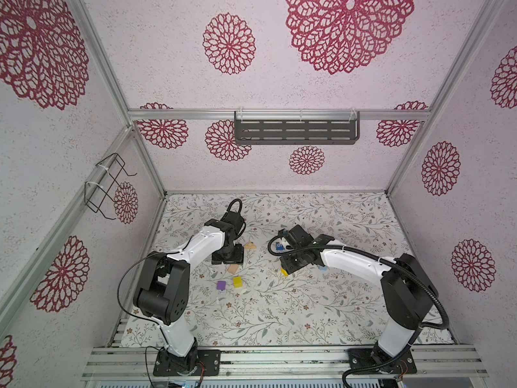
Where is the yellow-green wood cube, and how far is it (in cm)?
(238, 282), 91.1 cm
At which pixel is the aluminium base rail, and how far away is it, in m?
(217, 363), 0.751 m
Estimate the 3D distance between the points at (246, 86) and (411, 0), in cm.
55.3
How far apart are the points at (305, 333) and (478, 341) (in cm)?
54.6
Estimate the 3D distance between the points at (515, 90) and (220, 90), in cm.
88.9
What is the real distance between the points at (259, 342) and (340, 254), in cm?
43.3
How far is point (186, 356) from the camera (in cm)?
64.0
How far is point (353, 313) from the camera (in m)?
0.859
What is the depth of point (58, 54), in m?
0.650
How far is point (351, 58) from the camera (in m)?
0.817
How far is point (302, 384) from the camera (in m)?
0.722
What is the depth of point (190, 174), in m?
1.196
